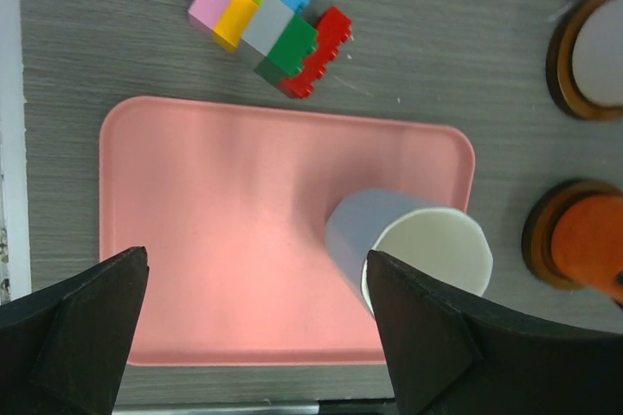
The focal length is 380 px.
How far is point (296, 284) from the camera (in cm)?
33.3
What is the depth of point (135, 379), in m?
0.33
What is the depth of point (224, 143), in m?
0.30
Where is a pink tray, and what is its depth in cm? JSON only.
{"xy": [228, 177], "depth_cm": 30.4}
